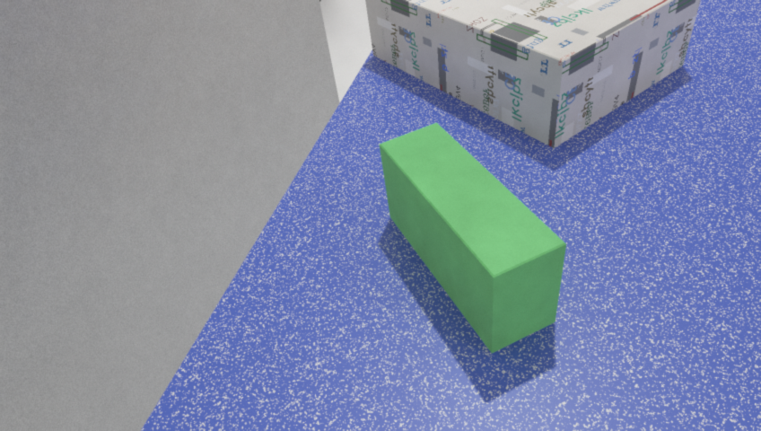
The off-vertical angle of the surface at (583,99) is 0 deg.
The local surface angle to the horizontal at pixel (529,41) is 1 deg.
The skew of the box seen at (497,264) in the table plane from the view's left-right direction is 65 deg.
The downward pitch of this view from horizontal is 42 deg.
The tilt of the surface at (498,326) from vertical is 0 deg.
